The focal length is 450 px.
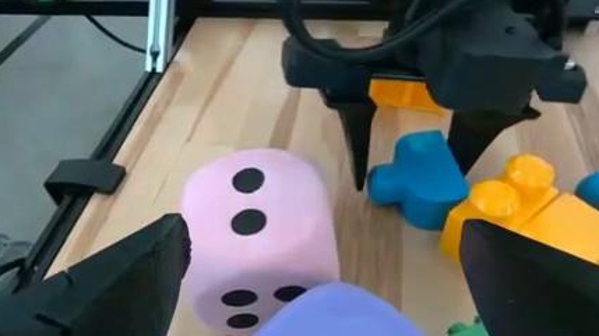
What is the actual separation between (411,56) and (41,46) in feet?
7.30

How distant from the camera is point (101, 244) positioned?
31.2 centimetres

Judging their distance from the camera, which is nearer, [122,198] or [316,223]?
[316,223]

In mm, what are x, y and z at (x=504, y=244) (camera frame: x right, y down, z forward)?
(40, 15, 91)

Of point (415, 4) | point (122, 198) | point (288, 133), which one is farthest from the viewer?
point (288, 133)

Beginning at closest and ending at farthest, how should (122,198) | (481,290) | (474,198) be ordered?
(481,290), (474,198), (122,198)

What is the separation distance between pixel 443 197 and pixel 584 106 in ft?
0.63

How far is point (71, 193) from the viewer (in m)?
0.35

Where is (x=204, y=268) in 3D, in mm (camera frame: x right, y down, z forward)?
(-45, 47, 213)

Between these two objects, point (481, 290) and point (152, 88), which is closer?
point (481, 290)

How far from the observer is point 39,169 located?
148.8 cm

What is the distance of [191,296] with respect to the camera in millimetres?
223

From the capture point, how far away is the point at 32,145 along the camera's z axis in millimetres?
1572

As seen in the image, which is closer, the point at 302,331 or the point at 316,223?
the point at 302,331

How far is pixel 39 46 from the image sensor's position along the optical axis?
2.02 meters

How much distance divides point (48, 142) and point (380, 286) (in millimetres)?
1614

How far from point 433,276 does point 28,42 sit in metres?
2.32

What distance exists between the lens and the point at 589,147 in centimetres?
35.2

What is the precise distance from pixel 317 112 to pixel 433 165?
13.0 centimetres

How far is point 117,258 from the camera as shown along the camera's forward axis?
0.262ft

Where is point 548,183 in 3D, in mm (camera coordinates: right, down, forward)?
(140, 9, 260)

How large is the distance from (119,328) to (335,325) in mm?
127

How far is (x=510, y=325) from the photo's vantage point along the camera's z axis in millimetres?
89
